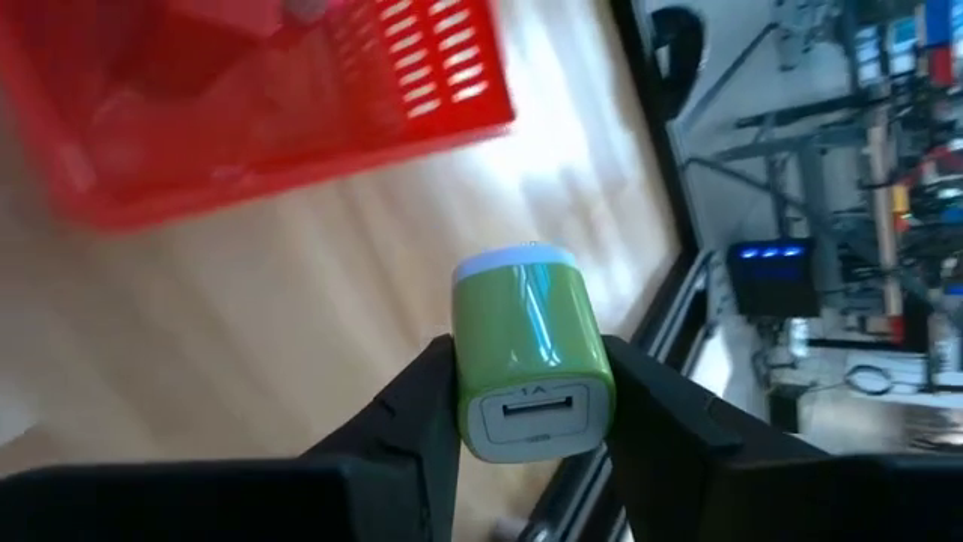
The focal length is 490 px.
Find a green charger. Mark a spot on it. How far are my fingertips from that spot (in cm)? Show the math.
Where the fingertips would meet: at (540, 354), depth ≈ 10.9 cm
Green charger: at (536, 384), depth ≈ 8.0 cm
Forward = object depth - fingertip depth = 8.0 - 10.9 = -2.9 cm
Right of the fingertips ≈ -0.3 cm
Down from the fingertips ≈ 0.0 cm
Distance = sqrt(forward^2 + right^2 + down^2) = sqrt((-2.9)^2 + (-0.3)^2 + 0.0^2) = 2.9 cm
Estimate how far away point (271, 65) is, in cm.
18.3
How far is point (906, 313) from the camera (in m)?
2.921
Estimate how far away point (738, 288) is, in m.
3.044
